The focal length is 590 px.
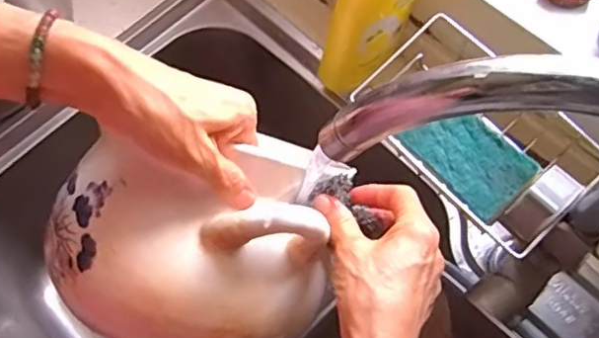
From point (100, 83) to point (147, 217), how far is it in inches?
3.95

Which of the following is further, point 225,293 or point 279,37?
point 279,37

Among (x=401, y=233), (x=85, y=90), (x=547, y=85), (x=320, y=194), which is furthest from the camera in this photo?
(x=320, y=194)

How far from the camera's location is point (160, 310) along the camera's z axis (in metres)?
0.38

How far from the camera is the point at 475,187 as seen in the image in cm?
43.0

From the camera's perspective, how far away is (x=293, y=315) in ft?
1.36

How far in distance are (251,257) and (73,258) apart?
0.12 metres

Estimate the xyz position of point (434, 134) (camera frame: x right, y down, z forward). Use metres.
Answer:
(0.101, -0.026, 0.444)

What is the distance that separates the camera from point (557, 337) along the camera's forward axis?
0.51 m

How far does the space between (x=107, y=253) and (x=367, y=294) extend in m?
0.17

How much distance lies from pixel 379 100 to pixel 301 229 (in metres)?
0.12

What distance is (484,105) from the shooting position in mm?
249

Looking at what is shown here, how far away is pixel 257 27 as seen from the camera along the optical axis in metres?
0.65

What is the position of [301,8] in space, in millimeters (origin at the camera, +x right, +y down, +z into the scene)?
(2, -181, 667)

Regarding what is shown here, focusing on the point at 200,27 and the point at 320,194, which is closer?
the point at 320,194

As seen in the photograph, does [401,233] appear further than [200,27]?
No

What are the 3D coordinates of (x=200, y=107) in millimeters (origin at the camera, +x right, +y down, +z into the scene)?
(-56, -35, 337)

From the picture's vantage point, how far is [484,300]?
468mm

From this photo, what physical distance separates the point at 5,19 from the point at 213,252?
17.5cm

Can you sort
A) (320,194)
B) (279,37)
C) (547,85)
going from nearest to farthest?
(547,85), (320,194), (279,37)

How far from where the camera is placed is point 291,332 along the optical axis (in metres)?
0.43

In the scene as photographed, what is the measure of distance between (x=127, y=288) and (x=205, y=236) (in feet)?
0.19

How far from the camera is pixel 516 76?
24.0 centimetres
